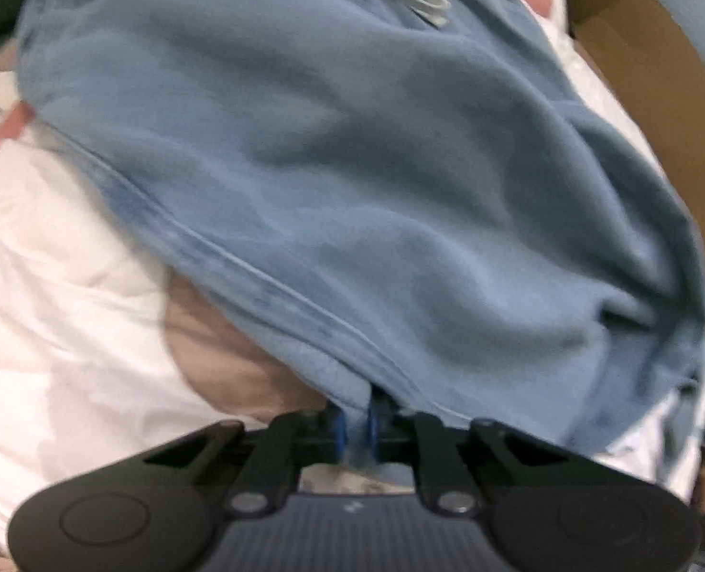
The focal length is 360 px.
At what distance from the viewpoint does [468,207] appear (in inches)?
5.61

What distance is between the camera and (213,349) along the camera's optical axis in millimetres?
122

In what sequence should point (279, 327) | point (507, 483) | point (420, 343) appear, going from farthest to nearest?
point (420, 343)
point (279, 327)
point (507, 483)

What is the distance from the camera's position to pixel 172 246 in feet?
0.338

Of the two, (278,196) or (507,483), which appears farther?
(278,196)

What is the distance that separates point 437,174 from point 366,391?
88 millimetres

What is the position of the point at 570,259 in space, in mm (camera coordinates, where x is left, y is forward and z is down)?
(-112, 158, -15)

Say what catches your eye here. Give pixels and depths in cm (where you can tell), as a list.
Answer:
- cardboard box [667, 97]
- blue denim garment [357, 178]: 13.4 cm

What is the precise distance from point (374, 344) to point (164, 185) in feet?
0.299

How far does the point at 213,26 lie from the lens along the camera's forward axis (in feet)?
0.345

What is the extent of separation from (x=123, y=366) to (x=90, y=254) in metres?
0.050

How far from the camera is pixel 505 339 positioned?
13.9 cm

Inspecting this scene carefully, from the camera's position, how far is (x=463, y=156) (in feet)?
0.445

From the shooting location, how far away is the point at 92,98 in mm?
101

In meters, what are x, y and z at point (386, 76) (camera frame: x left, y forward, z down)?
(-0.013, 0.121, -0.082)

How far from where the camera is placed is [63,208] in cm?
11.8

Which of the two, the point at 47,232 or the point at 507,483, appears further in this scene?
the point at 47,232

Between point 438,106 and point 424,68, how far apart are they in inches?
0.67
